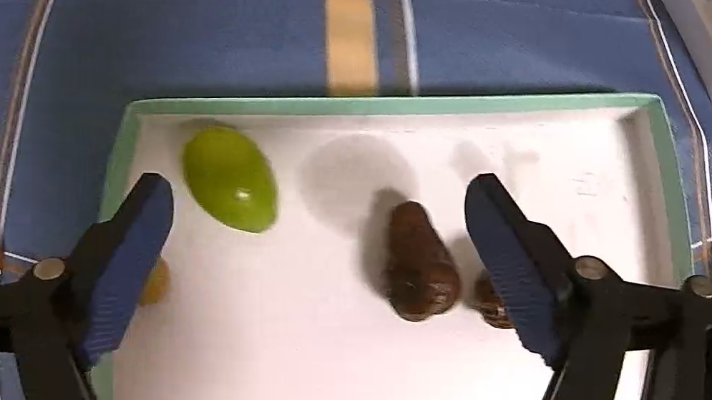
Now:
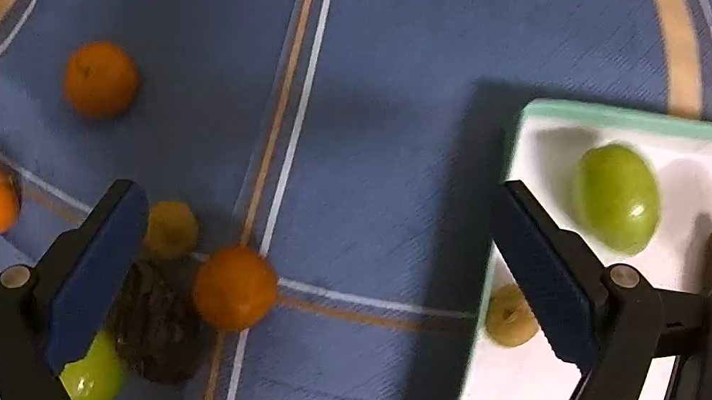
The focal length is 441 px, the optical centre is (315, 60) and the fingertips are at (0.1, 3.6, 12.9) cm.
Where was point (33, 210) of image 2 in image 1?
out of view
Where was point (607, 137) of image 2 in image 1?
[226, 126]
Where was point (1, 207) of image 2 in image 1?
out of view
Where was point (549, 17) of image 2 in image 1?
[206, 21]
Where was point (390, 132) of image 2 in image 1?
[74, 138]
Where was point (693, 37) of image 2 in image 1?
[370, 10]
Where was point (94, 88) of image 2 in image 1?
out of view
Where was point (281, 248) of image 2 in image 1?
[10, 230]
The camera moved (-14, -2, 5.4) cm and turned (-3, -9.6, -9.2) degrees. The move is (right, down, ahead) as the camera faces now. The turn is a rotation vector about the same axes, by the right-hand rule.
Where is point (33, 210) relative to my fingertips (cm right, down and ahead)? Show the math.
Same point in image 1: out of view, so can't triangulate
Depth ≈ 19.1 cm
Right of the camera ≈ -15.1 cm
Down from the camera ≈ 8.0 cm
Offset = (right, down, depth) − fingertips = (-15.1, 8.0, 19.1) − (0.1, 3.6, 12.9) = (-15.2, 4.4, 6.2) cm
Is that point where the fingertips would close? no
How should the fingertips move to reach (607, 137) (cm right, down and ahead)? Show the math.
Same point in image 1: (226, 126)
Lens distortion: too large to triangulate
Depth ≈ 17.0 cm
Right of the camera ≈ 13.6 cm
Down from the camera ≈ 3.6 cm
Offset = (right, down, depth) − fingertips = (13.6, 3.6, 17.0) − (0.1, 3.6, 12.9) = (13.5, 0.0, 4.1) cm
Is that point where the fingertips would close? no
